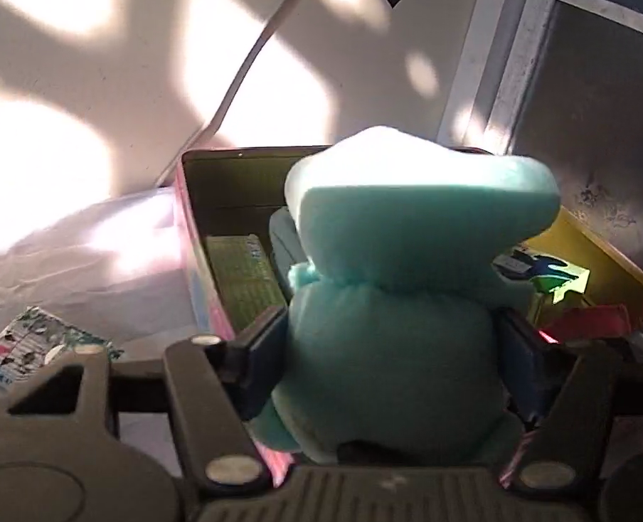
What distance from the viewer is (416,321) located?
0.121 meters

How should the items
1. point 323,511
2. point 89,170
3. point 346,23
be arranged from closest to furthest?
point 323,511
point 89,170
point 346,23

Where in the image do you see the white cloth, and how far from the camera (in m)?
(13, 264), 0.350 m

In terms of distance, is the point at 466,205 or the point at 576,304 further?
the point at 576,304

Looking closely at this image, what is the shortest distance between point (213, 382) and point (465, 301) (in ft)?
0.213

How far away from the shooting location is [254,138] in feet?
1.754

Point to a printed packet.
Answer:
[27, 349]

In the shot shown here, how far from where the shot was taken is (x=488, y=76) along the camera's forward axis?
66.0cm

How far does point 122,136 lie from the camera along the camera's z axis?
440mm

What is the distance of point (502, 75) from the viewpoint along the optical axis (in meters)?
0.664

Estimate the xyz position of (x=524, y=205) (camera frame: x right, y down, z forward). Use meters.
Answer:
(0.047, -0.013, 0.117)

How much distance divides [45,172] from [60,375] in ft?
1.262

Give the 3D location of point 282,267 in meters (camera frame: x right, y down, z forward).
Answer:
(-0.026, 0.005, 0.358)

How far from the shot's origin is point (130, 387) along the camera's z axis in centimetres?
9.4

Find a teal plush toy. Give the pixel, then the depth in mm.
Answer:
(404, 278), 126 mm

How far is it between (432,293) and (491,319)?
0.64 inches

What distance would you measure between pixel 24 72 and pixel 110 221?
0.468 ft

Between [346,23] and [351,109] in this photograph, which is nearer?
[346,23]

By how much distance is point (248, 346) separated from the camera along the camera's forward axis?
112 millimetres

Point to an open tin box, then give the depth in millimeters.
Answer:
[233, 164], 415 millimeters

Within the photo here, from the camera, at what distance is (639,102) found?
53.9 centimetres
